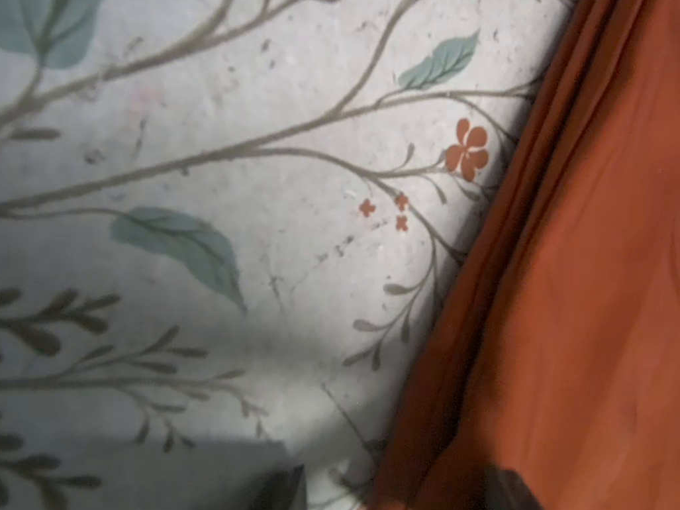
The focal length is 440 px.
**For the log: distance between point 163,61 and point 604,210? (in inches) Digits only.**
5

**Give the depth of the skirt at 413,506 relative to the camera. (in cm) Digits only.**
11

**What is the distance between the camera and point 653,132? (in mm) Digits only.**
140

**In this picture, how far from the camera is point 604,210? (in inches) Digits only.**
5

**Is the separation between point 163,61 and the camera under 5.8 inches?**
yes

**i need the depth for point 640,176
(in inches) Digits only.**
5

